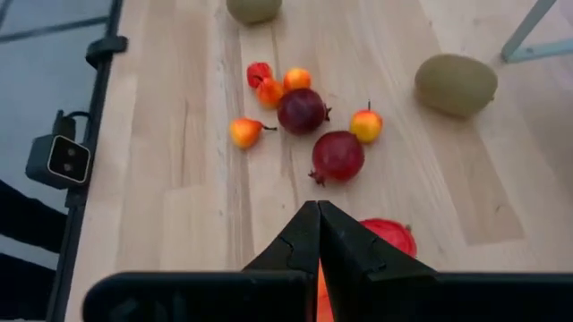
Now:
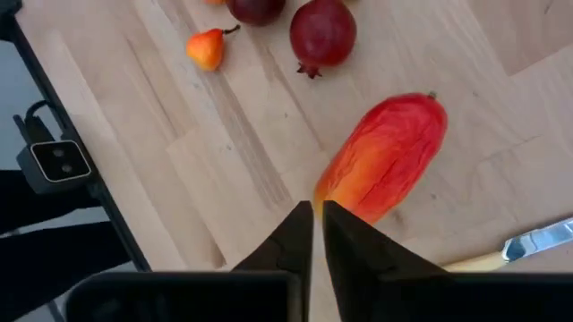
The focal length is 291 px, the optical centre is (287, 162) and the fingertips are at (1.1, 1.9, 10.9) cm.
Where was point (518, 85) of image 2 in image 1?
[473, 253]
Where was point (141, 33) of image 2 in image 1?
[199, 101]
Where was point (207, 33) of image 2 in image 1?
[251, 121]
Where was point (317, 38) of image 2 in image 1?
[334, 156]
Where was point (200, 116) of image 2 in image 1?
[211, 178]
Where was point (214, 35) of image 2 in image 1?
[256, 125]
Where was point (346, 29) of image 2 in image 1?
[356, 159]
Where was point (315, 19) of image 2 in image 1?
[337, 143]
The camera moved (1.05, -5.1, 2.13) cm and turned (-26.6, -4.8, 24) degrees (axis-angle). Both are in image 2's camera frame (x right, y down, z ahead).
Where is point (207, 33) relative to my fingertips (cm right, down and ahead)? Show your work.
In image 1: (251, 121)
Lens distortion: small
Without the rotation = (251, 121) rotated by (26.6, 4.8, -24) degrees = (224, -15)
Parallax in y = -15 - 33 = -48 px
Pixels from centre = -15 - 162 = -177 px
Depth = (focal length * move down - pixels from centre * move ahead) / parallax = (291 * (-5.1) - (-177) * 2.13) / (-48) = (-1484.1 - (-377.01)) / (-48) = -1107.09 / (-48) = 23.1 cm
Right of the camera ≈ -6.5 cm
Down from the camera ≈ -10.4 cm
From the fingertips = (right, down, depth) - fingertips = (-6.5, -10.4, 23.1) - (1.1, 1.9, 10.9) = (-7.6, -12.3, 12.2) cm
Between the fingers? no
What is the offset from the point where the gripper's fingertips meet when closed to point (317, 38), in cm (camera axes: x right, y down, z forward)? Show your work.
In image 1: (334, 156)
Lens distortion: small
Without the rotation = (334, 156) rotated by (26.6, 4.8, -24) degrees = (329, -18)
Parallax in y = -18 - 38 = -56 px
Pixels from centre = -18 - 162 = -180 px
Depth = (focal length * move down - pixels from centre * move ahead) / parallax = (291 * (-5.1) - (-180) * 2.13) / (-56) = (-1484.1 - (-383.4)) / (-56) = -1100.7 / (-56) = 19.7 cm
Right of the camera ≈ 2.0 cm
Down from the camera ≈ -8.5 cm
From the fingertips = (right, down, depth) - fingertips = (2.0, -8.5, 19.7) - (1.1, 1.9, 10.9) = (0.9, -10.4, 8.8) cm
Between the fingers? no
